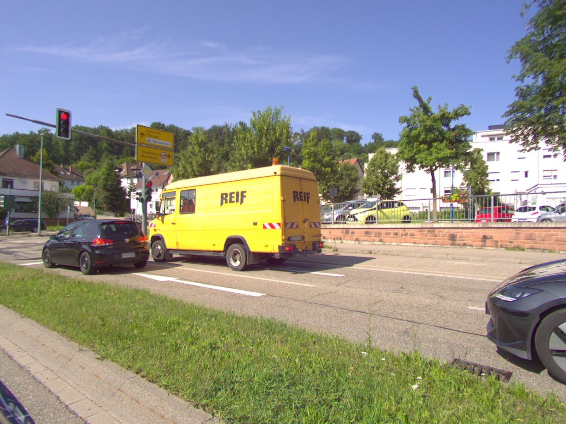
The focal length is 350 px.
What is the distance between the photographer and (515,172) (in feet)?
160

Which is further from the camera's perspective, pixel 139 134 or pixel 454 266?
pixel 139 134

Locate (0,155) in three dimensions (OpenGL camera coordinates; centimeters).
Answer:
(-4427, 862, -5418)

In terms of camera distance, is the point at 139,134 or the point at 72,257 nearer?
the point at 72,257

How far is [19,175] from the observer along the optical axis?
5232 cm

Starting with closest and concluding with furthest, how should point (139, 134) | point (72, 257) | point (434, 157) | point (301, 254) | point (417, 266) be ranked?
point (301, 254) < point (417, 266) < point (72, 257) < point (434, 157) < point (139, 134)

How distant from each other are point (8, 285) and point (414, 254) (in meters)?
11.4

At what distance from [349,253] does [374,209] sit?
370cm

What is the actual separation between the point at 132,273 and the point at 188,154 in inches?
946

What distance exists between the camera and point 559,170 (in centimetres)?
4655

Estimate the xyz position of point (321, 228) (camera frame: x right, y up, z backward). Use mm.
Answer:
(1110, -478, -10383)

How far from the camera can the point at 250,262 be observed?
9526 millimetres

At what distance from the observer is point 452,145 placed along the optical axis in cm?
1685

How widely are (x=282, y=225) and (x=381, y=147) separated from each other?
112 ft

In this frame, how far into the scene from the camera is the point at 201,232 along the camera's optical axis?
10528 millimetres

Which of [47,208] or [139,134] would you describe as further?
[47,208]

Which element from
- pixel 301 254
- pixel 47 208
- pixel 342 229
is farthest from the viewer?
pixel 47 208

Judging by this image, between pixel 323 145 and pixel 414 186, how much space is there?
3346cm

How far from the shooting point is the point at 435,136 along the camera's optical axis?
15.8 m

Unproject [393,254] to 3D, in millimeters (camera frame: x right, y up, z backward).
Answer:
(3954, -1473, -12786)

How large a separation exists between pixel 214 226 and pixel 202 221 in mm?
559

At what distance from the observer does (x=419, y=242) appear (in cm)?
1498

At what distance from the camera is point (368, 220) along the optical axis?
713 inches
